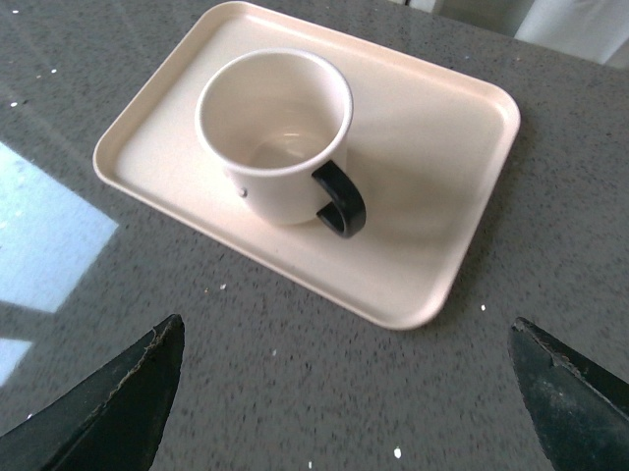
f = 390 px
which one closer to camera, the surface at column 587, row 157 or the surface at column 430, row 428?
The surface at column 430, row 428, by the look of it.

Need depth of the surface at column 546, row 314 from the camera.
The surface at column 546, row 314 sits about 26.3 centimetres away.

How far is the surface at column 385, row 99 from where the picture was taken?
It's roughly 33.4 centimetres from the lens.

